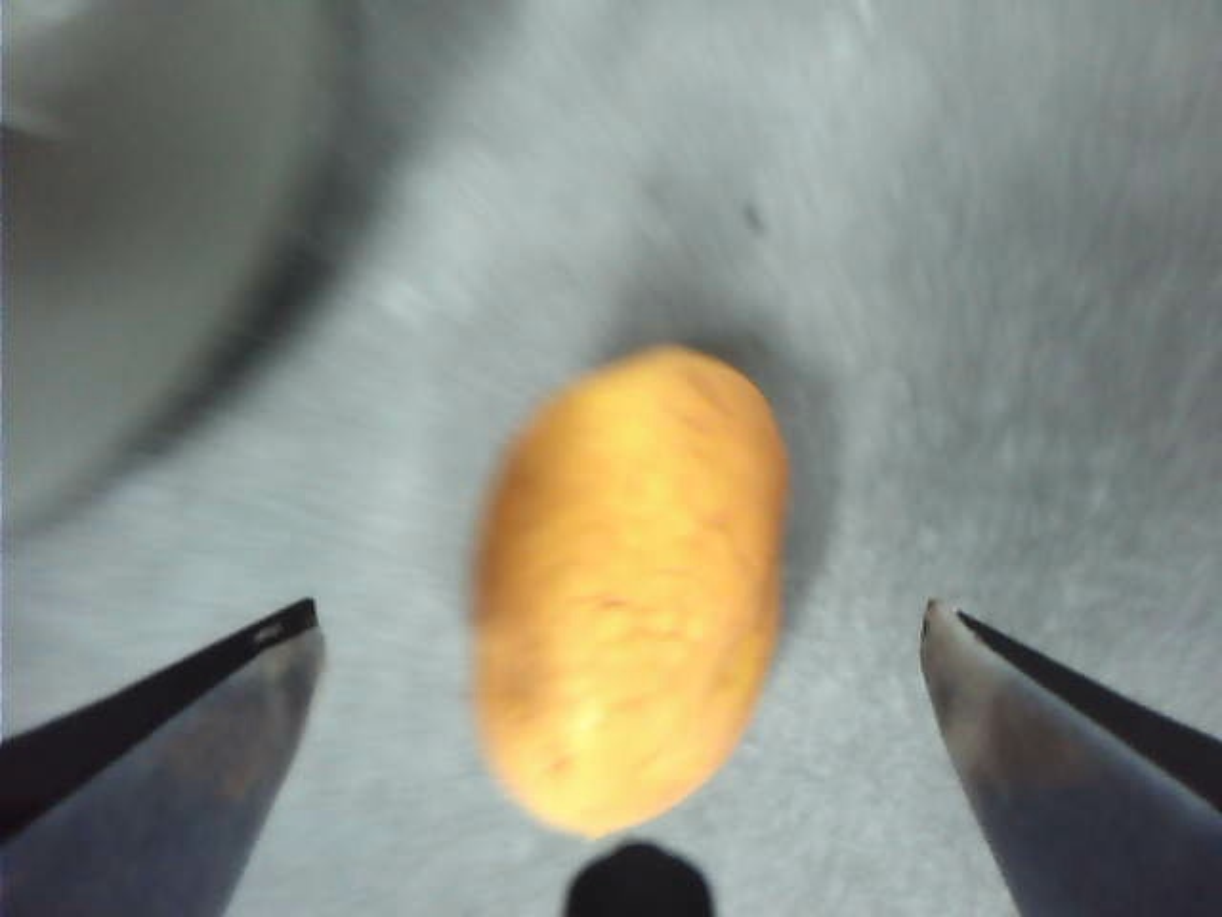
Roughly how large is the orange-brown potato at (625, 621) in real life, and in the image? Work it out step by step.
True span ≈ 8.8 cm
Edge pixels: (612, 829), (642, 353)
Apparent span = sqrt((642 - 612)^2 + (829 - 353)^2) = 477 px
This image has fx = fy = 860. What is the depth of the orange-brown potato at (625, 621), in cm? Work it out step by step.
Depth = focal length * true span / apparent span = 860 * 8.8 / 477 = 15.9 cm
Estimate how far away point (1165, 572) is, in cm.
19.2
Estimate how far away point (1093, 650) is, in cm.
19.2
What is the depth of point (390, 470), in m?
0.214
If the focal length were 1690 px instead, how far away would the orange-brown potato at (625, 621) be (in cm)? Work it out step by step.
Depth = focal length * true span / apparent span = 1690 * 8.8 / 477 = 31.2 cm
